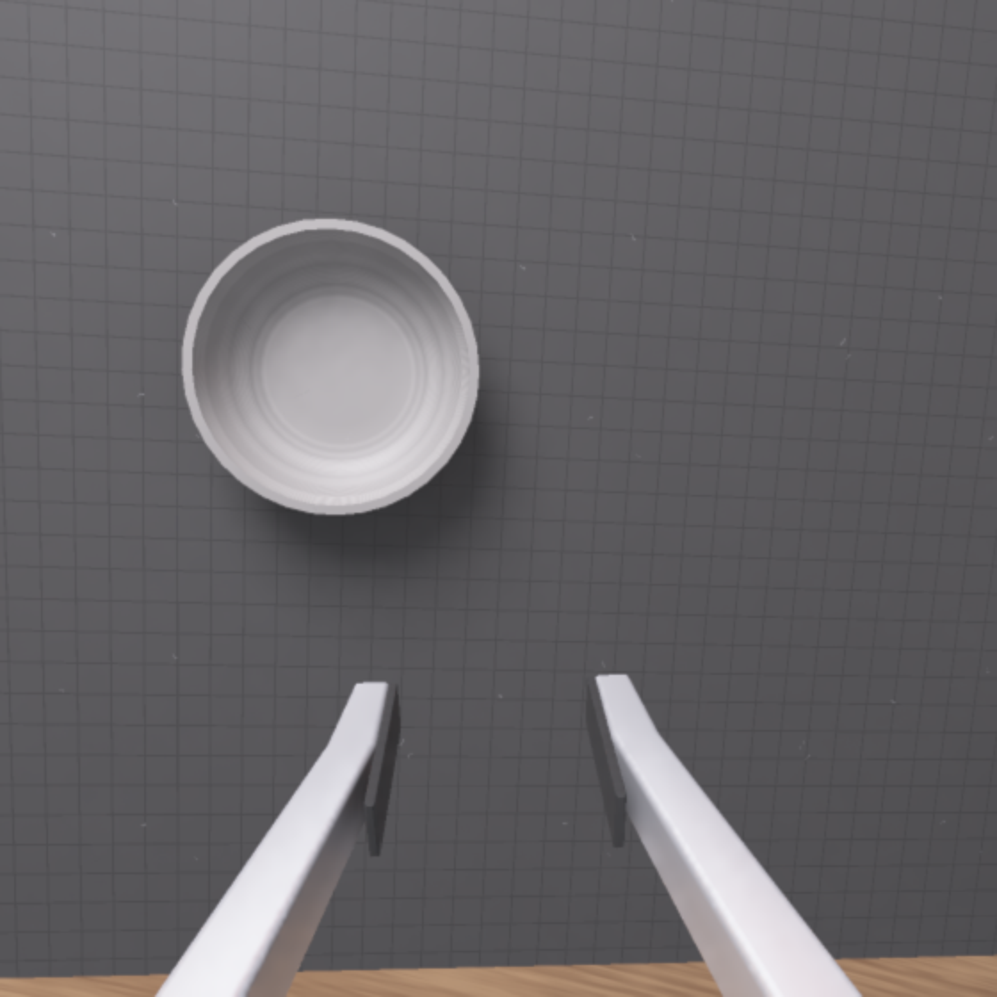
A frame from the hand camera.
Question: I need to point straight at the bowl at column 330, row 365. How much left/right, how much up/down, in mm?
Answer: left 54, up 46

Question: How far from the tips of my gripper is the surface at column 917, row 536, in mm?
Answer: 215

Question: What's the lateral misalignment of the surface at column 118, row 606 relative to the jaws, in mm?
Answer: left 131

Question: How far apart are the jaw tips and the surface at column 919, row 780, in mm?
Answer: 239

